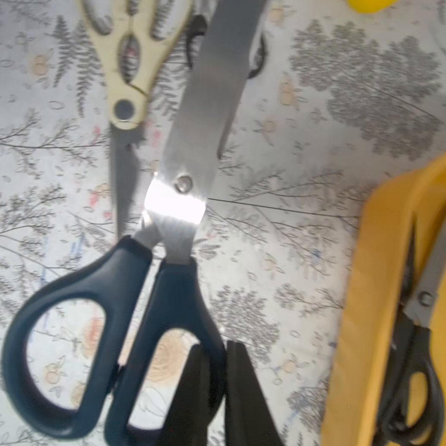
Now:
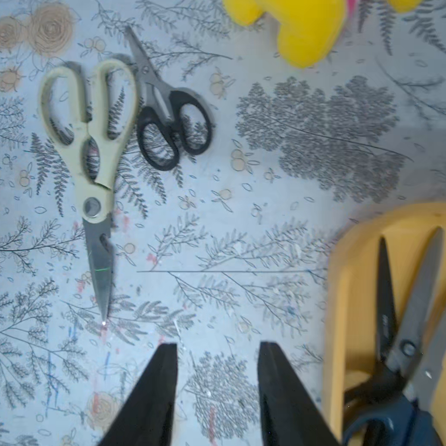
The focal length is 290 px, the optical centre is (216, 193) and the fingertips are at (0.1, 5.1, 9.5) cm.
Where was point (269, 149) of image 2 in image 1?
[319, 89]
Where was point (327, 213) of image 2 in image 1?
[364, 163]
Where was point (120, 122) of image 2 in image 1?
[166, 27]
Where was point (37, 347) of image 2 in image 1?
[30, 261]
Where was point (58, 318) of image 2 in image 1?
[61, 230]
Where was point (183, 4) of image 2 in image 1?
out of view
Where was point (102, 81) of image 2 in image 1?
out of view
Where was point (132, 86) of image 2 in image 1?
out of view
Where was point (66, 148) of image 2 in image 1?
[102, 38]
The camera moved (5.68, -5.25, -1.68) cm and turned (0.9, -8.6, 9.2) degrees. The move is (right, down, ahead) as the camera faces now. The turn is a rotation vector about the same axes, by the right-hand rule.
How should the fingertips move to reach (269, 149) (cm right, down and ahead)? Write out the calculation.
Match in image 1: (319, 89)
Lens distortion: small
Corrected for the turn = (319, 89) rotated by (-0.9, 8.6, -9.2) degrees = (351, 68)
Disparity in x = 351 - 269 = 82 px
Pixels from centre = 351 - 216 = 135 px
Depth = (focal length * move right - pixels from centre * move ahead) / disparity = (290 * 5.68 - 135 * (-1.68)) / 82 = (1647.2 - (-226.8)) / 82 = 1874 / 82 = 22.9 cm
Right of the camera ≈ 4.2 cm
Down from the camera ≈ -3.2 cm
From the fingertips = (right, down, depth) - fingertips = (4.2, -3.2, 22.9) - (0.1, 5.1, 9.5) = (4.1, -8.3, 13.4) cm
Is that point where the fingertips would close? no
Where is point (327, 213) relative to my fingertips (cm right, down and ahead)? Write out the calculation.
Match in image 1: (364, 163)
Lens distortion: small
Corrected for the turn = (364, 163) rotated by (-0.9, 8.6, -9.2) degrees = (416, 136)
Disparity in x = 416 - 327 = 89 px
Pixels from centre = 416 - 216 = 200 px
Depth = (focal length * move right - pixels from centre * move ahead) / disparity = (290 * 5.68 - 200 * (-1.68)) / 89 = (1647.2 - (-336)) / 89 = 1983.2 / 89 = 22.3 cm
Right of the camera = (x - centre x) * depth / focal length = (327 - 216) * 22.3 / 290 = 8.5 cm
Down from the camera = (y - centre y) * depth / focal length = (213 - 193) * 22.3 / 290 = 1.5 cm
From the fingertips = (right, down, depth) - fingertips = (8.5, 1.5, 22.3) - (0.1, 5.1, 9.5) = (8.4, -3.6, 12.8) cm
Is that point where the fingertips would close? no
